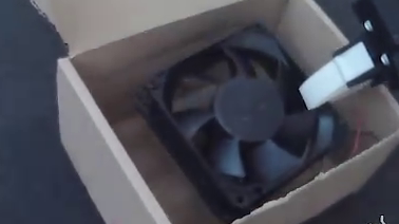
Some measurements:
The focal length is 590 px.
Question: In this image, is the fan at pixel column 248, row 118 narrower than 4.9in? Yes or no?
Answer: Yes

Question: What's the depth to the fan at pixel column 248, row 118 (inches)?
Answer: 12.8in

